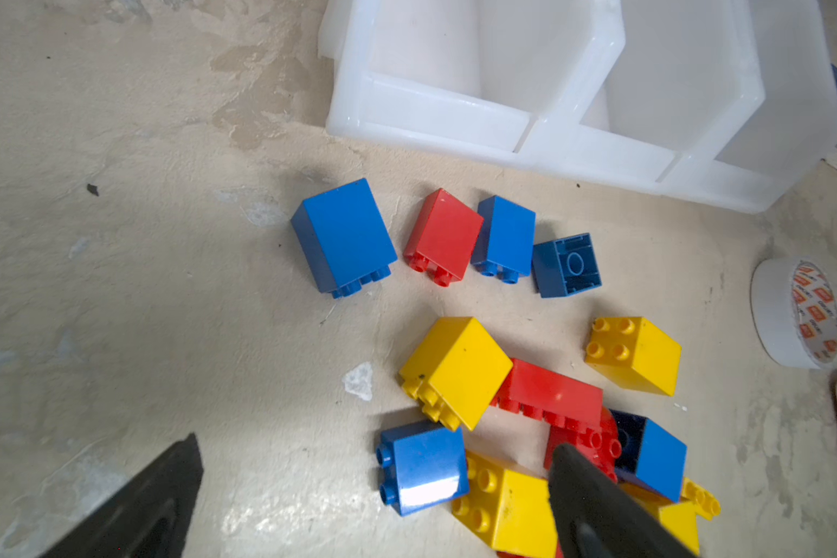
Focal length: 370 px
Prompt: In a camera frame with z pointing forward, is the z-offset from the tape roll at pixel column 797, row 313 to the blue lego at pixel column 422, row 467 negative or positive?
Response: Negative.

Prompt: If the lens is focused on the blue lego at pixel column 422, row 467, should I tell the photographer to turn the focus nearer or farther to sharpen the tape roll at pixel column 797, row 313?
Response: Farther.

Prompt: To drag the tape roll at pixel column 797, row 313 away from the blue lego at pixel column 422, row 467, should I pull it rightward in the picture?
Response: Yes.

Prompt: After img = np.flipud(img), which side of the tape roll at pixel column 797, row 313 is the blue lego at pixel column 422, row 467 on, left or right?
Response: Left.

